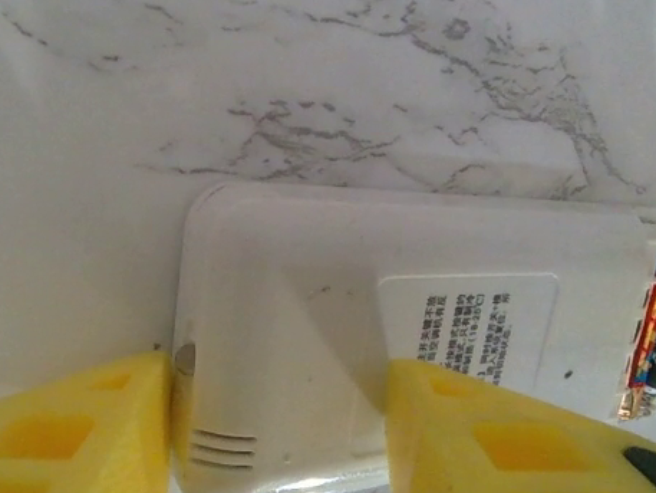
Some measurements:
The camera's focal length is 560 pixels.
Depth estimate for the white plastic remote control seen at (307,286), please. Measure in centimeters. 8.3 centimeters
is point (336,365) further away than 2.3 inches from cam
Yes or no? yes
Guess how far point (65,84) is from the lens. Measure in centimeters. 7.4 centimeters
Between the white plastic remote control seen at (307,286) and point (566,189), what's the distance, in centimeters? 7.7 centimeters
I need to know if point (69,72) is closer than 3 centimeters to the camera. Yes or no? no
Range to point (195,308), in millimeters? 84 millimeters
